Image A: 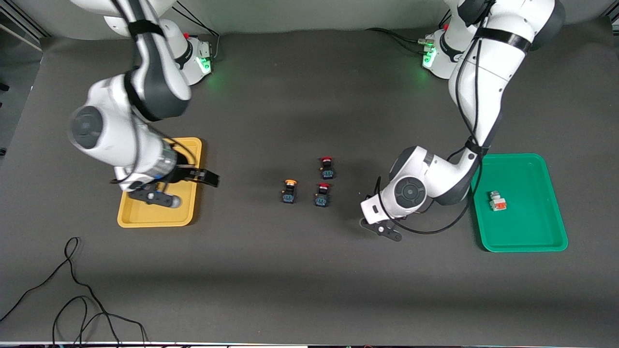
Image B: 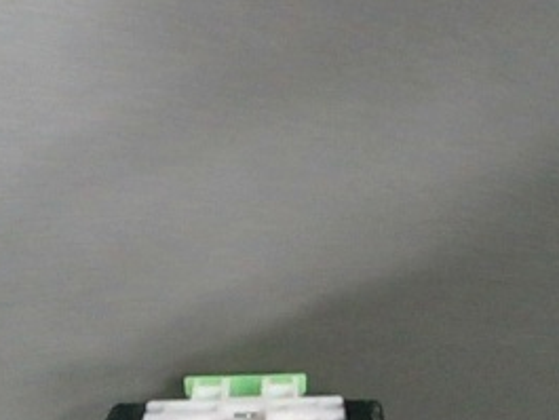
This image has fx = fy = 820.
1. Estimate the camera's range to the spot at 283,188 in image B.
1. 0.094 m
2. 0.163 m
2
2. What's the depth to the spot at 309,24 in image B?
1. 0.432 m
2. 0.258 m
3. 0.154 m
3
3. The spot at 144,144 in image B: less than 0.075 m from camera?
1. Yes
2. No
2
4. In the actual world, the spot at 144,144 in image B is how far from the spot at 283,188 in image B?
0.029 m.
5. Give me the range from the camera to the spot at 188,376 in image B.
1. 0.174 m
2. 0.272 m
1
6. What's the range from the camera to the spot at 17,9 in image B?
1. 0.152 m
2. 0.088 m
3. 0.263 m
1
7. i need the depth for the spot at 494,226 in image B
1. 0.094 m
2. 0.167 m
2
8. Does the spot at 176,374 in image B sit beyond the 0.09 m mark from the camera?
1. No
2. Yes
2
